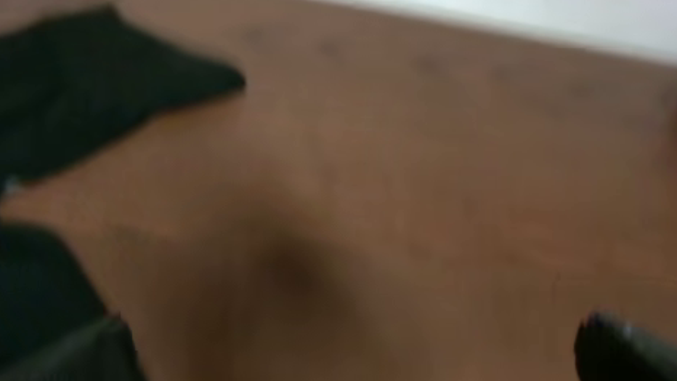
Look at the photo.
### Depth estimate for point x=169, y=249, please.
347 mm

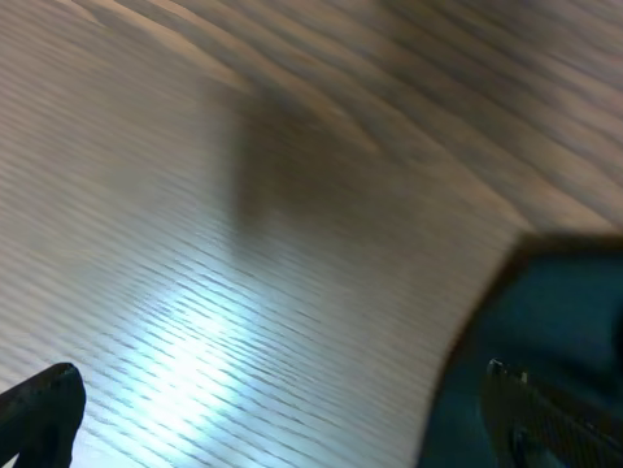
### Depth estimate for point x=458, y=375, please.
200 mm

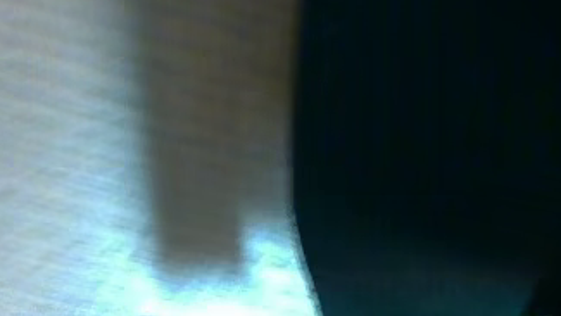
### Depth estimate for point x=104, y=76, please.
107 mm

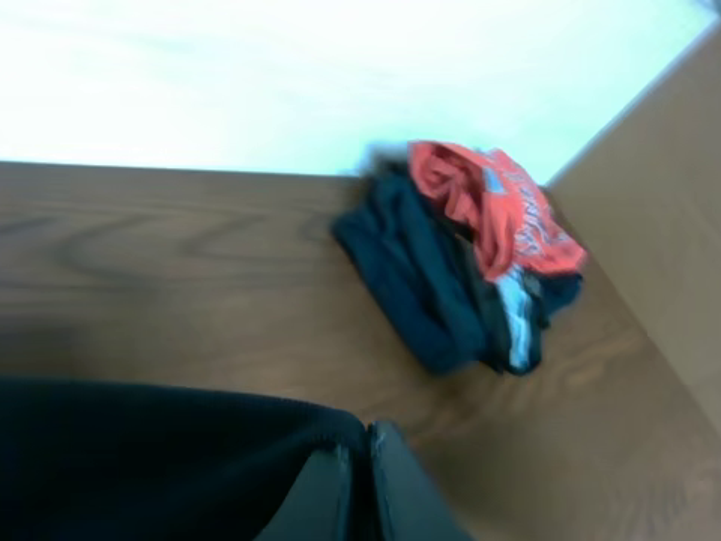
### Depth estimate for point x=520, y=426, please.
543 mm

